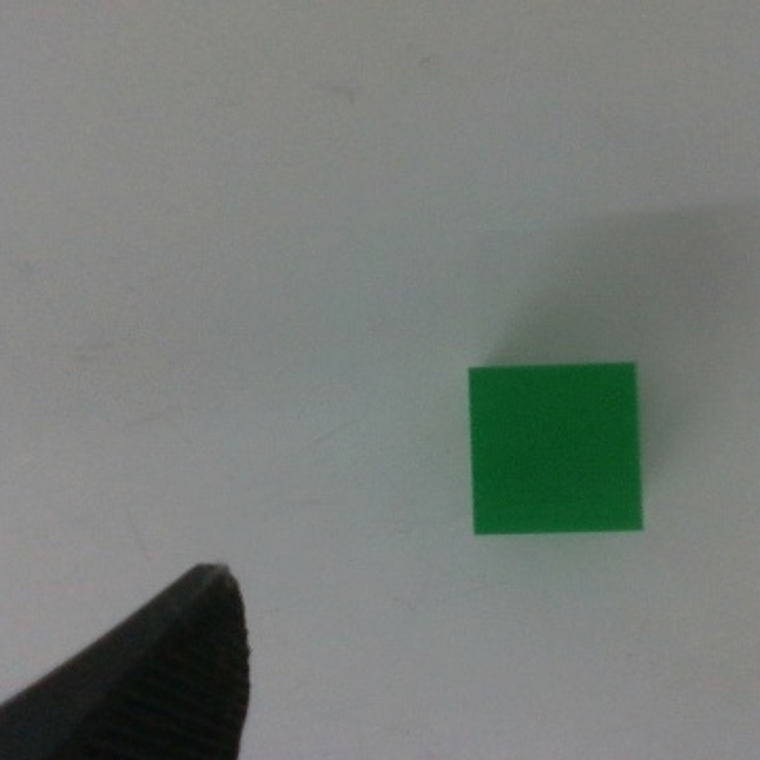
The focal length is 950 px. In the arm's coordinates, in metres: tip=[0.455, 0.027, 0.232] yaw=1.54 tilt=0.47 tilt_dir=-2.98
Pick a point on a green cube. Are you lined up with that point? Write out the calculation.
Green cube: pixel (552, 448)
Where the gripper would land: (561, 539)
Offset right in the image: about -0.001 m
Offset up in the image: about 0.028 m
Image right, in the arm's axes = (cos(yaw), sin(yaw)) = (cos(1.54), sin(1.54)) = (0.031, 1.000)
Image up, in the arm's axes = (-sin(yaw), cos(yaw)) = (-1.000, 0.031)
Move = offset right * image right + offset up * image up = -0.001 * (0.031, 1.000) + 0.028 * (-1.000, 0.031) = (-0.028, 0.000) m
Goal = tip + move = (0.455, 0.027) + (-0.028, 0.000) = (0.427, 0.027) m
Distance to move = sqrt((-0.028)^2 + 0.000^2) = 0.028 m
Lined up (within 0.02 m)? 0.028 >= 0.02, so no
